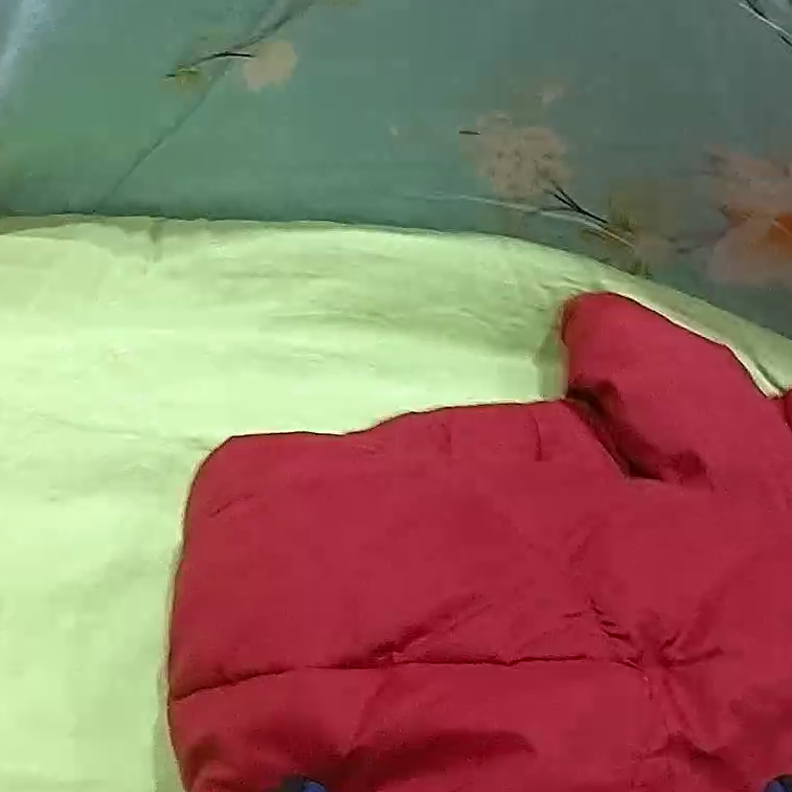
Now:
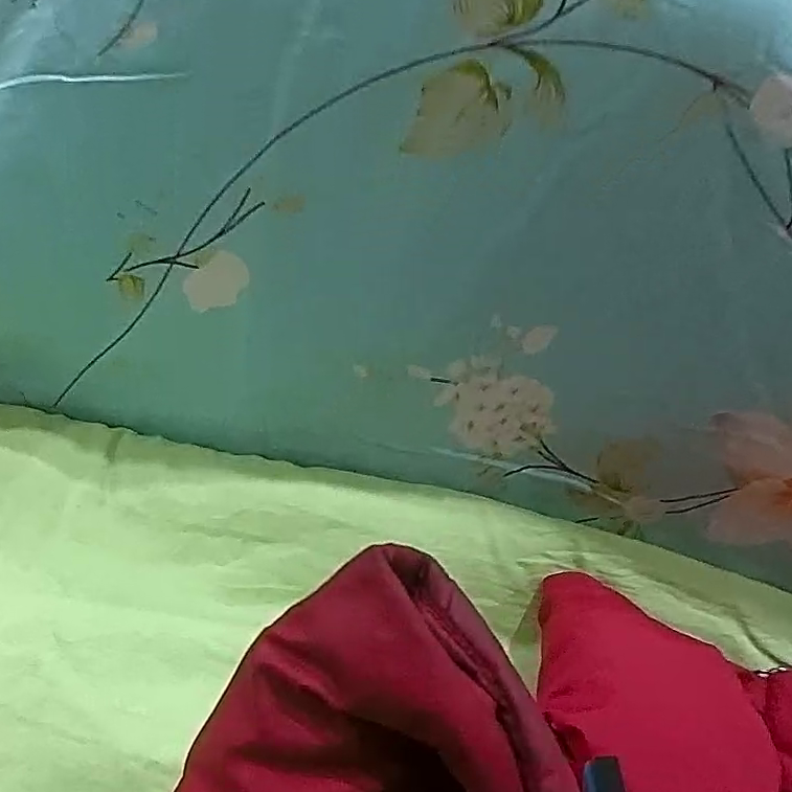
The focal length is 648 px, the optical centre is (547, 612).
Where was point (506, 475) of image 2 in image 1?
[525, 216]
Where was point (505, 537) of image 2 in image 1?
[527, 264]
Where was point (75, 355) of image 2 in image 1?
[127, 151]
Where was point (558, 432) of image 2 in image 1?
[570, 176]
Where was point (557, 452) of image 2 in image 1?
[570, 194]
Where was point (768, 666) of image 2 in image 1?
[778, 393]
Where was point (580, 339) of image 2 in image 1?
[585, 92]
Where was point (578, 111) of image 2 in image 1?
out of view
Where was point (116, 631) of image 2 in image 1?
[161, 352]
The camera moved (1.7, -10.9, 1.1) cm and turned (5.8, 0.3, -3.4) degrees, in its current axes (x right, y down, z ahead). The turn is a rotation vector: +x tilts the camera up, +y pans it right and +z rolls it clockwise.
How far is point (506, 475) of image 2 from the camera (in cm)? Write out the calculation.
In image 1: (525, 216)
Lens distortion: too large to triangulate
Depth by eye ≈ 29.5 cm
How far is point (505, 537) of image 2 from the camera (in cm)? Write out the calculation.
In image 1: (527, 264)
Lens distortion: too large to triangulate
Depth by eye ≈ 29.5 cm
